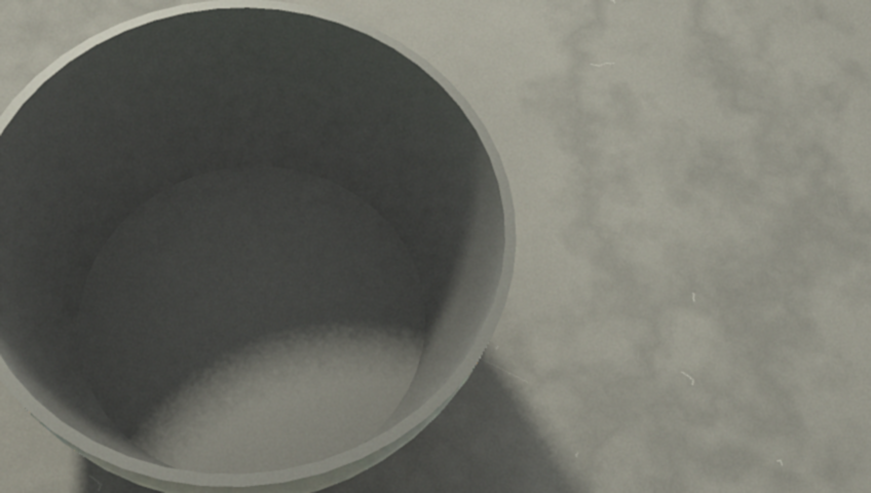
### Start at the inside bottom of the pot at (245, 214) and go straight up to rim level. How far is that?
About 5.7 cm.

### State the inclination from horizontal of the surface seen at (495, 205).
About 87°.

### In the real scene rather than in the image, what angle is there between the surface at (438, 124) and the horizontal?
About 83°.

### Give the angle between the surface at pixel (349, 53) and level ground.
About 84°.

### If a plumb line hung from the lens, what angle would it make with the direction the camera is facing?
About 28°.

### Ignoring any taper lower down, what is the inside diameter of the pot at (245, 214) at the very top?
About 12.1 cm.

